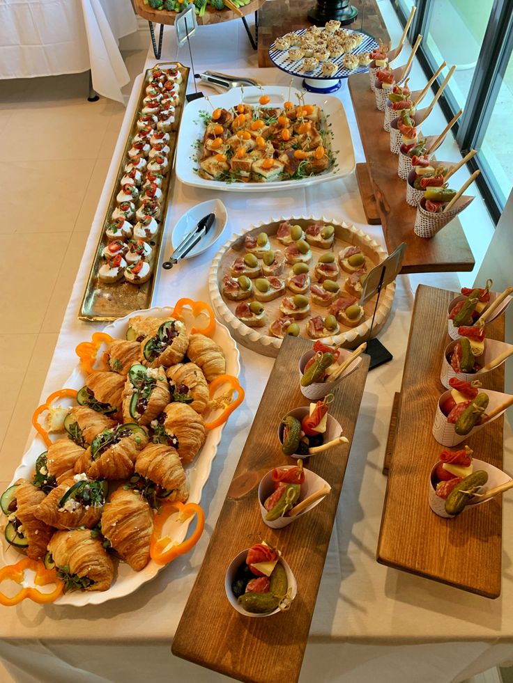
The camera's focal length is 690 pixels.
(1) What depth does the camera see the croissant sandwich at (x=129, y=527) at (millimeters)? Return JSON.
Solution: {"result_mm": 791}
(2) Checking: how far is the orange bell pepper ring at (x=166, y=539) from my camera right now (millimeters)? Return JSON.
Solution: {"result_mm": 807}
(3) is the metal serving tongs at (x=224, y=81) closer than 3000 millimeters to the camera
Return JSON.
Solution: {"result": true}
(4) Where along the depth axis is the paper cone cup at (x=305, y=493), counting from the camera (millimeters)? Return JSON.
Solution: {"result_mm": 753}
